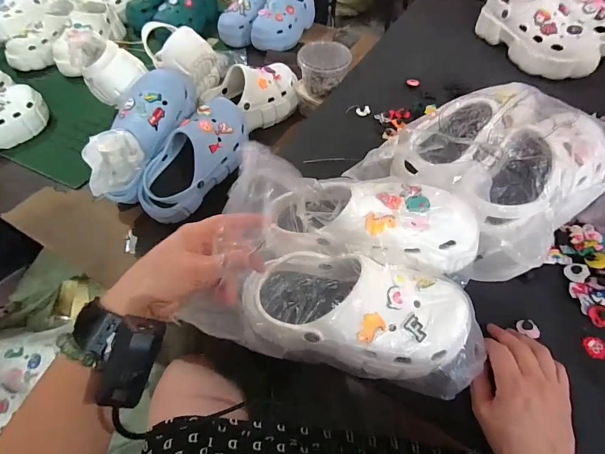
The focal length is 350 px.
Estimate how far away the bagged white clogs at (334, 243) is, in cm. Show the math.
Endpoints: (190, 299), (480, 371)
Physical size ≈ 32.9 cm
Size in pixels = √((480 − 190)² + (371 − 299)²) = 299 px
Depth = focal length × physical size / size in pixels = 350 × 32.9 / 299 = 38.5 cm
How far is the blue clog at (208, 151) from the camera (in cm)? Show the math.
Endpoints: (243, 112), (145, 213)
Physical size ≈ 25.6 cm
Size in pixels = √((243 − 145)² + (213 − 112)²) = 141 px
Depth = focal length × physical size / size in pixels = 350 × 25.6 / 141 = 63.5 cm
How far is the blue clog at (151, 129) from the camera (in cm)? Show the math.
Endpoints: (184, 73), (106, 197)
Physical size ≈ 26.2 cm
Size in pixels = √((184 − 106)² + (197 − 73)²) = 146 px
Depth = focal length × physical size / size in pixels = 350 × 26.2 / 146 = 62.8 cm
